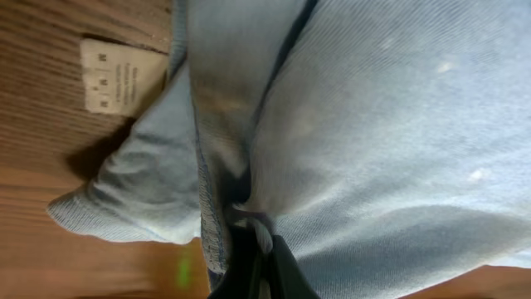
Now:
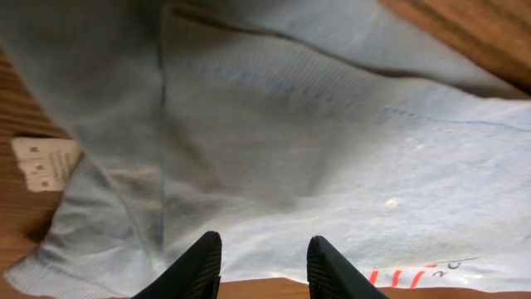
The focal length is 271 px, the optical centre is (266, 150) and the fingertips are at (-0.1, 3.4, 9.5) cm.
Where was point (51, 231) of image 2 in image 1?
[107, 169]
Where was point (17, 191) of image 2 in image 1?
[72, 110]
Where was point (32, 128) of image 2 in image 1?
[103, 29]
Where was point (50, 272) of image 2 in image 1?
[101, 214]
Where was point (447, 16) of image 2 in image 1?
out of view
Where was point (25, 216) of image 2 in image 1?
[73, 143]
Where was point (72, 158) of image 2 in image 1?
[142, 75]
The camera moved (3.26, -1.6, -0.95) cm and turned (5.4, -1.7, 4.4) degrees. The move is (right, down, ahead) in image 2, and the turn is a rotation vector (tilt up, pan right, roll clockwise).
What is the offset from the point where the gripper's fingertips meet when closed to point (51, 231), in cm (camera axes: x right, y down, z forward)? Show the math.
Match in image 1: (107, 169)
Lens distortion: small
Corrected for the turn = (107, 169) rotated by (-5.4, 1.7, -4.4) degrees = (119, 206)
Parallax in x = 119 − 51 = 68 px
Pixels from centre = 119 − 266 = -147 px
Depth = (focal length × move right − pixels from centre × move ahead) ÷ parallax = (271 × 3.26 − (-147) × (-0.95)) ÷ 68 = (883.46 − 139.65) ÷ 68 = 743.81 ÷ 68 = 10.9 cm
Right of the camera ≈ -8.8 cm
Down from the camera ≈ 3.3 cm
From the fingertips = (right, down, depth) − fingertips = (-8.8, 3.3, 10.9) − (-0.1, 3.4, 9.5) = (-8.7, -0.1, 1.4) cm
Between the fingers? no
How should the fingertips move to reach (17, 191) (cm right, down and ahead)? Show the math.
Match in image 1: (72, 110)
Lens distortion: small
Corrected for the turn = (72, 110) rotated by (-5.4, 1.7, -4.4) degrees = (84, 151)
Parallax in x = 84 − 17 = 67 px
Pixels from centre = 84 − 266 = -182 px
Depth = (focal length × move right − pixels from centre × move ahead) ÷ parallax = (271 × 3.26 − (-182) × (-0.95)) ÷ 67 = (883.46 − 172.9) ÷ 67 = 710.56 ÷ 67 = 10.6 cm
Right of the camera ≈ -9.9 cm
Down from the camera ≈ 1.6 cm
From the fingertips = (right, down, depth) − fingertips = (-9.9, 1.6, 10.6) − (-0.1, 3.4, 9.5) = (-9.8, -1.8, 1.1) cm
Between the fingers? no
